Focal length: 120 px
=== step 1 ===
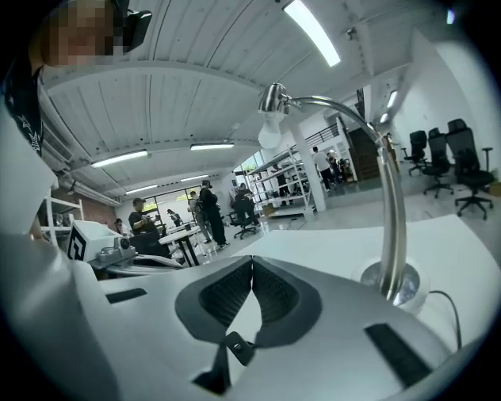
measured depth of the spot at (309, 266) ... 0.28 m.
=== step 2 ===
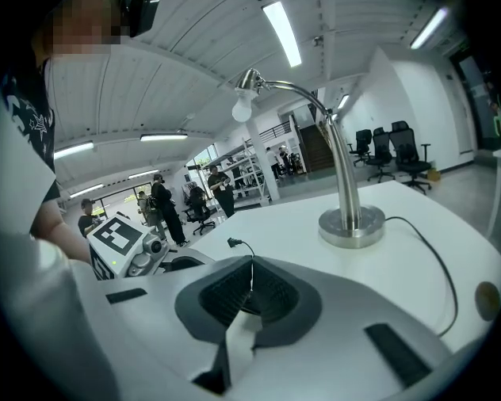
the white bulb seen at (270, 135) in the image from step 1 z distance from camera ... 0.22 m.
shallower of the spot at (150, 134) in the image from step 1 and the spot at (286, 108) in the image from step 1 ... The spot at (286, 108) in the image from step 1.
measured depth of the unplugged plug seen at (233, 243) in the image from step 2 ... 0.34 m.
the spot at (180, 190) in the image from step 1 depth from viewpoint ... 4.32 m.
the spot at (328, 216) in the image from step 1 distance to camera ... 2.42 m.
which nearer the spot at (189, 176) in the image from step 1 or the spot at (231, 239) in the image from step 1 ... The spot at (231, 239) in the image from step 1.
